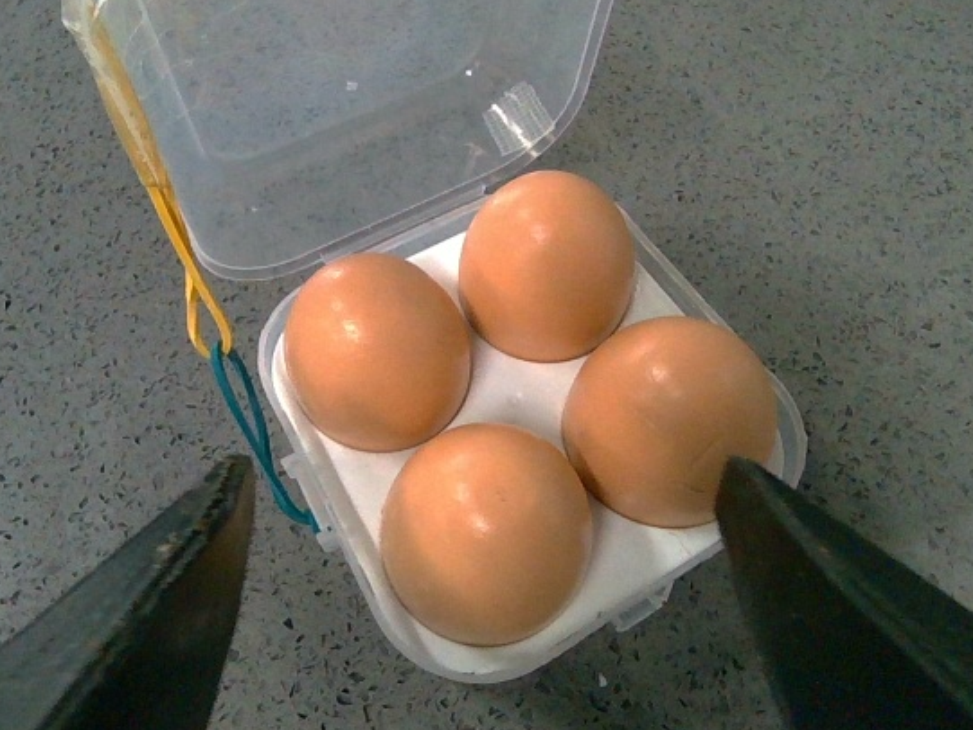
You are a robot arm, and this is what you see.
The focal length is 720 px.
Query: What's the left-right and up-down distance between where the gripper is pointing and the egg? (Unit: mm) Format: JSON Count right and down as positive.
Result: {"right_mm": 4, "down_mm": 28}
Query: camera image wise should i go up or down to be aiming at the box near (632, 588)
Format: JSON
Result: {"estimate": "down"}
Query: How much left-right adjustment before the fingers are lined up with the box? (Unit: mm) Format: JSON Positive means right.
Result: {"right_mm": 35}
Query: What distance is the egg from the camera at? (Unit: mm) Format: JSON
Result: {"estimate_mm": 127}
